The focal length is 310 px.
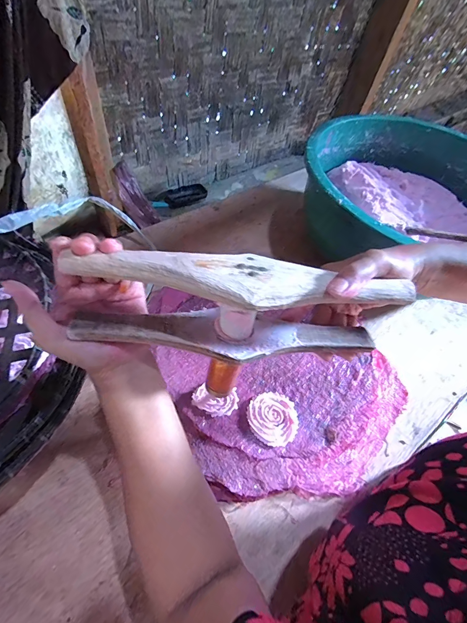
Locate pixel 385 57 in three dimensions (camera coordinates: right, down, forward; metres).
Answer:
(0.483, -0.804, 0.988)

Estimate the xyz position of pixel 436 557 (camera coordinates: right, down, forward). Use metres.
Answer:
(0.142, 0.172, 0.219)

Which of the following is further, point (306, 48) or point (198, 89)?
point (306, 48)

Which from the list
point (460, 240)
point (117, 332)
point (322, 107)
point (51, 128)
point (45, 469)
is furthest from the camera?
point (322, 107)

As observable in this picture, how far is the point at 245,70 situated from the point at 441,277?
73.7 centimetres

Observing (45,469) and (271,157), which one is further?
(271,157)

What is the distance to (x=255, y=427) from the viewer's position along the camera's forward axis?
44.1 cm

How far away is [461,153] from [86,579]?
0.992 m

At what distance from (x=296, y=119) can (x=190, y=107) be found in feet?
1.329

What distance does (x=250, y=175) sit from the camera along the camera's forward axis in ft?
3.258

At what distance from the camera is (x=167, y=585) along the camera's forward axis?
0.841 feet

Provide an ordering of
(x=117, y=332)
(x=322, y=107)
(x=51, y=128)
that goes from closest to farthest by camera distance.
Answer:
(x=117, y=332) < (x=51, y=128) < (x=322, y=107)

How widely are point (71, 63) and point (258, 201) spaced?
45.9 centimetres

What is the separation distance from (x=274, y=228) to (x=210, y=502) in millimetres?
563

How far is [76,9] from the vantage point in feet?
1.356

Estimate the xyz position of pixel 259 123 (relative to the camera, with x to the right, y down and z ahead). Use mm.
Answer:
(75, -549, 912)

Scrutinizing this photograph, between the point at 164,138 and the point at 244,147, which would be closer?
the point at 164,138

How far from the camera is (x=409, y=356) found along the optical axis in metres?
0.565

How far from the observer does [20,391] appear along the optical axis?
1.172 feet

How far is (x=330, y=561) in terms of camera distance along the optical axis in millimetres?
271

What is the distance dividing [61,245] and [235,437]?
32.4 cm

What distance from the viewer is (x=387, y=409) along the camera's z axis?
501 mm

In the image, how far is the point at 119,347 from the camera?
0.285 meters
